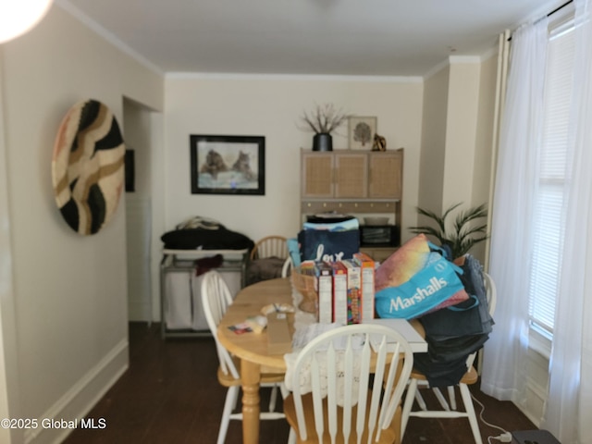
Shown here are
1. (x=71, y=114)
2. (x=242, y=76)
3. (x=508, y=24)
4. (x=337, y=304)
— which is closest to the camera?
(x=337, y=304)

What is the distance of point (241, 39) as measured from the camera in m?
2.84

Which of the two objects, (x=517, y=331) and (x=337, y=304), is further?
(x=517, y=331)

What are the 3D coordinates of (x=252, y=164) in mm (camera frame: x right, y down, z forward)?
(-425, -559, 3920)

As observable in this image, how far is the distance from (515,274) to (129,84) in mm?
2981

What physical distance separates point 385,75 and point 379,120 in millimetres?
414

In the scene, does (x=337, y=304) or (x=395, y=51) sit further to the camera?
(x=395, y=51)

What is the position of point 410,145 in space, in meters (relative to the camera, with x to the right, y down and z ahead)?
(1.11, -0.74, 3.96)

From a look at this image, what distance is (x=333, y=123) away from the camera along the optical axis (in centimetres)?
390

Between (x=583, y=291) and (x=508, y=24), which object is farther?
(x=508, y=24)

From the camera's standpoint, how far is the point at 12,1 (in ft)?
2.81

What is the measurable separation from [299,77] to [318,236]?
78.4 inches

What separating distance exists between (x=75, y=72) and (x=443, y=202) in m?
2.76

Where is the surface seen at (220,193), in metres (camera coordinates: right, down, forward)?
(-0.73, -0.27, 3.94)

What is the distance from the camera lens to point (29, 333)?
1.96 m

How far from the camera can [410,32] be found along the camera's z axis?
8.83 feet

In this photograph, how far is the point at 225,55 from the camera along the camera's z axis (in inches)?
127

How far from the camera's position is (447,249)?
2.27 meters

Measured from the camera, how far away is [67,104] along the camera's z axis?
2248 mm

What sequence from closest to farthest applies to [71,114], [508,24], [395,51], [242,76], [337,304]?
[337,304] < [71,114] < [508,24] < [395,51] < [242,76]

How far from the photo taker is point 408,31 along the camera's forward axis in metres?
2.67

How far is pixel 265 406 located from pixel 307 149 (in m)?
2.29

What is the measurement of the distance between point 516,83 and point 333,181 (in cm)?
163
